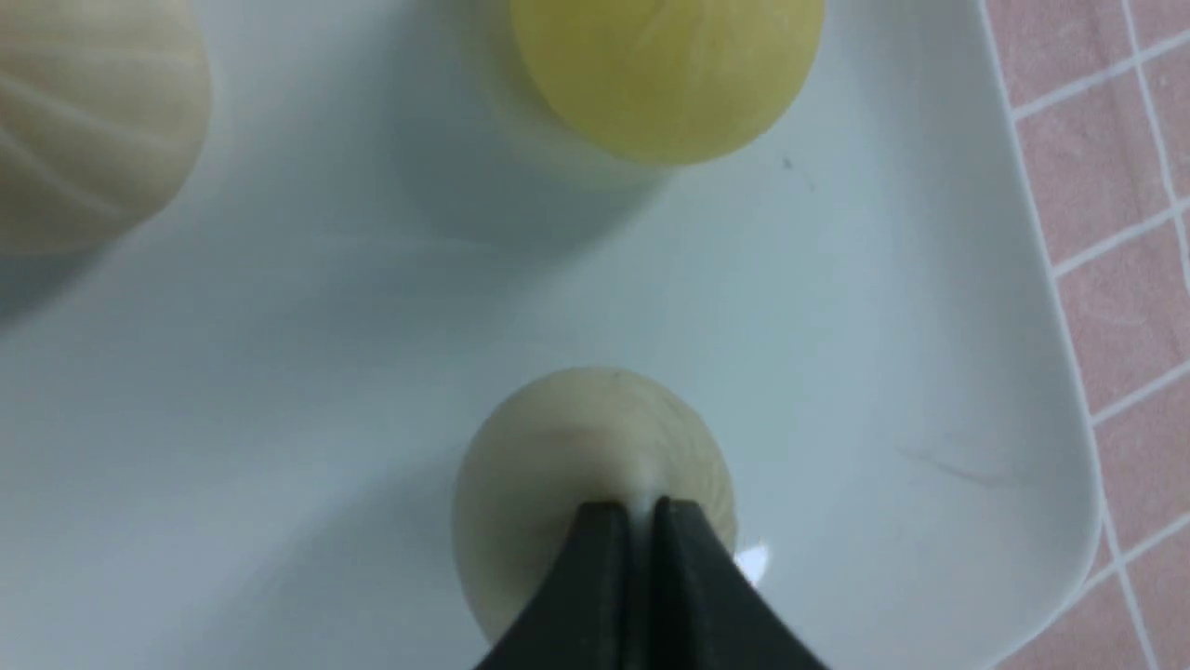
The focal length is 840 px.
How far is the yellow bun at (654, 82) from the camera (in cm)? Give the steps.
Real size ≈ 4.6 cm
Edge pixels: (533, 82), (804, 82)
Size in pixels = 804 − 533 = 271 px
Depth = focal length × real size / size in pixels = 840 × 4.6 / 271 = 14.3 cm
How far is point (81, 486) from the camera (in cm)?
13.8
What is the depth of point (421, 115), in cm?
15.3
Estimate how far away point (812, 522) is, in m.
0.187
